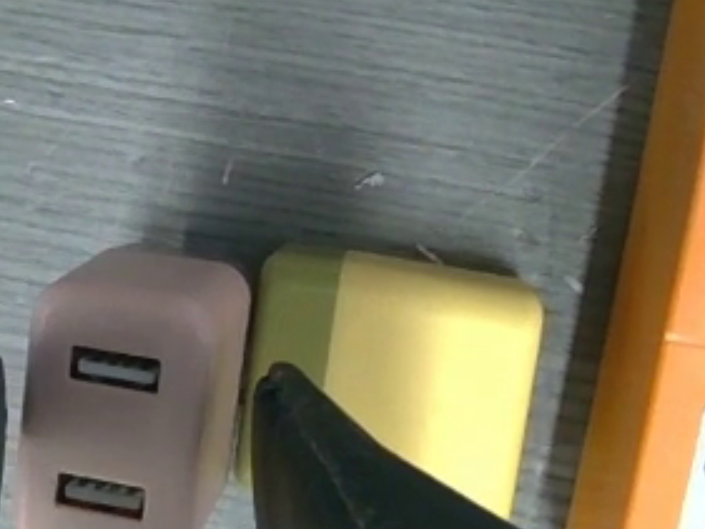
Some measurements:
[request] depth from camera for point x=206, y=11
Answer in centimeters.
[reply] 19.3 centimetres.
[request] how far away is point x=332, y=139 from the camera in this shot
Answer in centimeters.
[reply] 19.6 centimetres.
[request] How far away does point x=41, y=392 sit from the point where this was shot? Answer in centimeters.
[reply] 14.4 centimetres.
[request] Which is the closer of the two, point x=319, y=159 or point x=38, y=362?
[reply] Point x=38, y=362.
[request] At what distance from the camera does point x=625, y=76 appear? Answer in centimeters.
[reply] 19.5 centimetres.
